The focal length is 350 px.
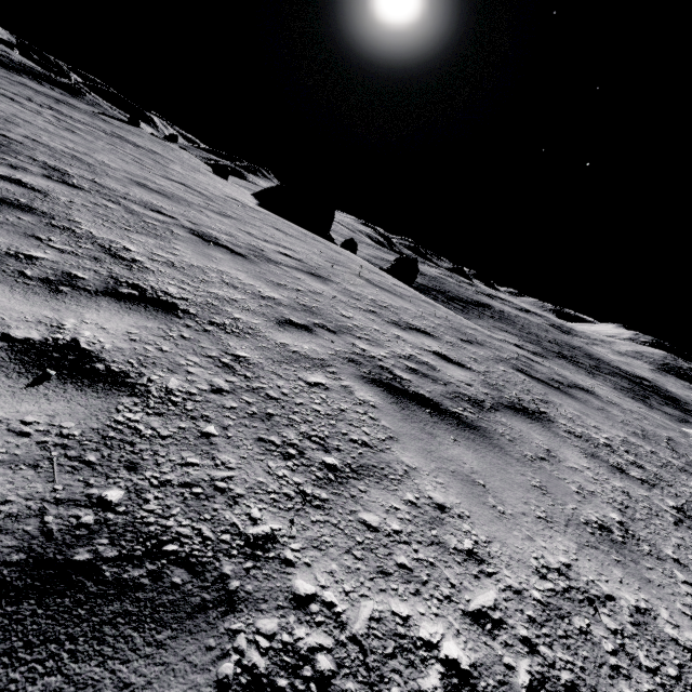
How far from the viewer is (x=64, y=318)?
2027mm

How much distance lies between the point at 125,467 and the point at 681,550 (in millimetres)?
3555

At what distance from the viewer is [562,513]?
227 centimetres

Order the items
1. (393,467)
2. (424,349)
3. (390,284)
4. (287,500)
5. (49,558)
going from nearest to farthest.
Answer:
(49,558)
(287,500)
(393,467)
(424,349)
(390,284)

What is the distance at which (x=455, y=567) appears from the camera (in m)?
1.51

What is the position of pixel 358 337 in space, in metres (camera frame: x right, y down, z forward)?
(0.14, -0.09, 3.94)

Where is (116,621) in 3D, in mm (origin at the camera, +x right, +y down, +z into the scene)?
(-600, 719, 904)

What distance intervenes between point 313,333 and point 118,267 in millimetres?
1810

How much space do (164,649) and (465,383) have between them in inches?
145

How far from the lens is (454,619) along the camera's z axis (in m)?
1.29

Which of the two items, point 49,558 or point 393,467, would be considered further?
point 393,467

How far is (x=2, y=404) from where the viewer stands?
1.35 meters

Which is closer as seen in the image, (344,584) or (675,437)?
(344,584)

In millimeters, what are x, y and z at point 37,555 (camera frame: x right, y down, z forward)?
(-860, 583, 963)

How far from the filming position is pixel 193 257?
422cm

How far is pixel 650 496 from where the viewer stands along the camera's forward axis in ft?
10.4

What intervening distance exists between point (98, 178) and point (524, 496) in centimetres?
830

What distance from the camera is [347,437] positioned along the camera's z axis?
208cm

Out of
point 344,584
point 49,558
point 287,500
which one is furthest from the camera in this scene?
point 287,500

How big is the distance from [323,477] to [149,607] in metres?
0.86

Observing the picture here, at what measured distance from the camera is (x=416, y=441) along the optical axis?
2355 millimetres

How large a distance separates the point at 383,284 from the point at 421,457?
7.30 m

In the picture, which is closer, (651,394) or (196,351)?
(196,351)
